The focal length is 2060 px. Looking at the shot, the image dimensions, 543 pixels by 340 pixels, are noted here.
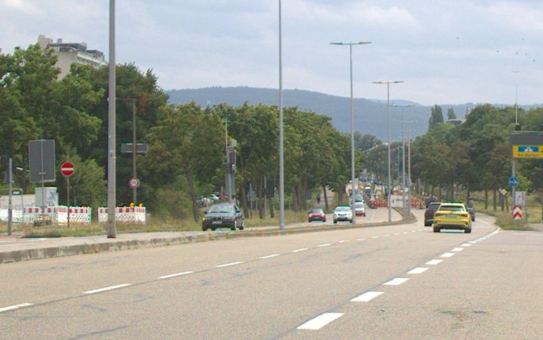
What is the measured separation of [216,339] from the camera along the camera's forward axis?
65.6 ft

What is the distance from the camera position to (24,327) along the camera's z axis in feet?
69.1

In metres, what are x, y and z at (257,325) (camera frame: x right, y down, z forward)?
(-0.15, 1.66, 22.10)

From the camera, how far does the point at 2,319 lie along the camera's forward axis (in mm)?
22071

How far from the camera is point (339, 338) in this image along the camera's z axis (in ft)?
67.5

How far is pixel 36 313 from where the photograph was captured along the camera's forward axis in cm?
2335

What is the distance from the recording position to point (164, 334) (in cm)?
2065

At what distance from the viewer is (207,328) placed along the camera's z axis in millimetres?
21610

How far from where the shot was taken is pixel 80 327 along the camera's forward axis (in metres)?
21.3

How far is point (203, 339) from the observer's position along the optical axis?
1996 centimetres
